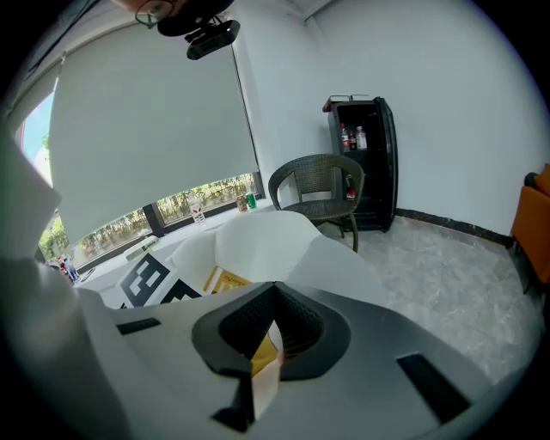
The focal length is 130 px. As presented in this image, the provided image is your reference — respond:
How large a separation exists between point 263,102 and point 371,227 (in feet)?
4.34

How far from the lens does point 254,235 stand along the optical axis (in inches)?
19.05

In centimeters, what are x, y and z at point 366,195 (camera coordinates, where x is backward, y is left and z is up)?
(-102.3, -82.7, 21.4)

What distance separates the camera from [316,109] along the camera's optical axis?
1.01 m

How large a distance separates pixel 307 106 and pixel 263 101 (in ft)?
1.53

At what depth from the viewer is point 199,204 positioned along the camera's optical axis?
0.75 m

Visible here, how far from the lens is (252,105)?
0.81 meters

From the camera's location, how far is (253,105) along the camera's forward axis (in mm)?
806

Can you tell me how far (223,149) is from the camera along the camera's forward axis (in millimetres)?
879

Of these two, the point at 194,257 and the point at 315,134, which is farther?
the point at 315,134

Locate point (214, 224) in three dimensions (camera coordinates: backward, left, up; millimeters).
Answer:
(-803, 395, -37)

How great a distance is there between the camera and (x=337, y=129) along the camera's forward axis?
31.37 inches

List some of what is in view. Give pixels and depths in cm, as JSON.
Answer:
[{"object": "black cabinet", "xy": [361, 155], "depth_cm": 87.0}, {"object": "dark wicker chair", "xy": [322, 185], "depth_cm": 86.7}, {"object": "seat", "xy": [267, 236], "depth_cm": 45.3}]

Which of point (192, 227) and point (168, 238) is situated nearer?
point (168, 238)

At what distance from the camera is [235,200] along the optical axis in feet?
3.68

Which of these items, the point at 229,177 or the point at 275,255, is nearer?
the point at 275,255

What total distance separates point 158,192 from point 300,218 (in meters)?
0.93

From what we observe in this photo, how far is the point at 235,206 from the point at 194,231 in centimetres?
43.3
